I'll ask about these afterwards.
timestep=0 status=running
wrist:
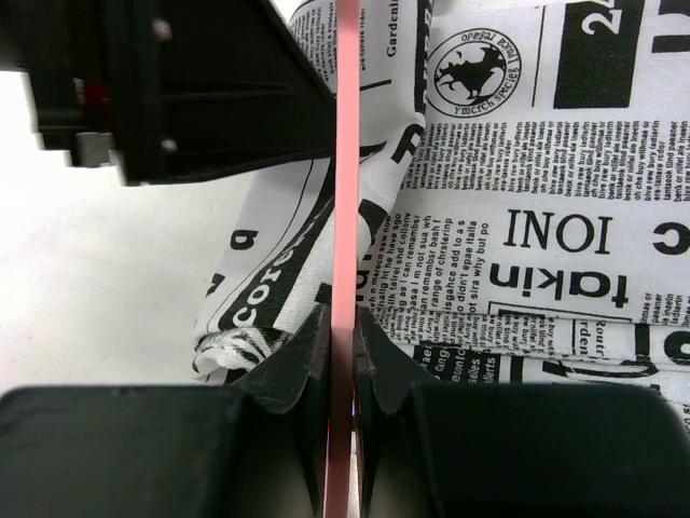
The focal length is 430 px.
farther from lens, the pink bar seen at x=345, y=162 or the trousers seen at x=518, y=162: The trousers
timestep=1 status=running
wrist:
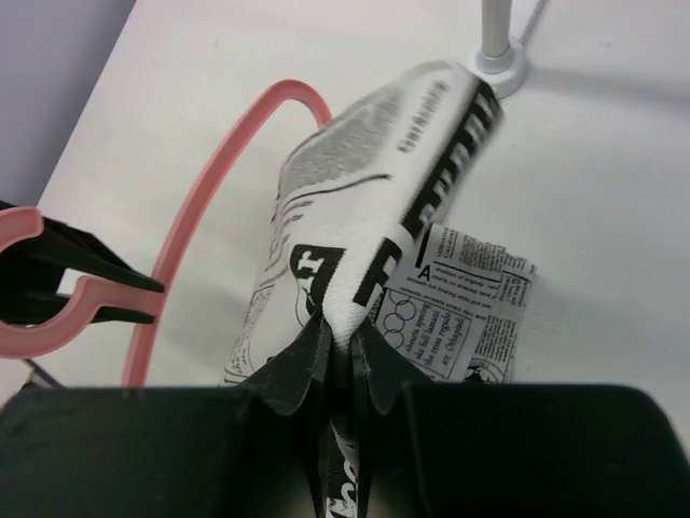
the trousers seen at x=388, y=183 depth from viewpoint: 13.5 cm
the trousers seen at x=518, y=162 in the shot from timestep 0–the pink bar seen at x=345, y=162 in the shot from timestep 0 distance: 11.9 cm
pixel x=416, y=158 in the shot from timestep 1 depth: 13.5 cm
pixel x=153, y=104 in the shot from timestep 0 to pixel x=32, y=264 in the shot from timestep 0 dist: 25.8 cm
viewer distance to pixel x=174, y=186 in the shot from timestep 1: 56.1 cm
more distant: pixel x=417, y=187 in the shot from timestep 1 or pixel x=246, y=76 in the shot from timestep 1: Pixel x=246, y=76 in the shot from timestep 1
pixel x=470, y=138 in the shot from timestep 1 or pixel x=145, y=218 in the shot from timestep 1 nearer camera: Pixel x=470, y=138 in the shot from timestep 1
